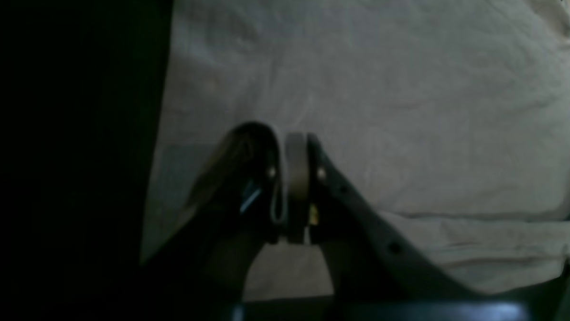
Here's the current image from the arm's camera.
pixel of the T-shirt ... (386, 83)
true distance the surface at (273, 53) to the surface at (182, 213) (millimetres) ... 105
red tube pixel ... Not in view
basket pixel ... Basket not found
the surface at (219, 43) depth (from camera) (millimetres) ... 147
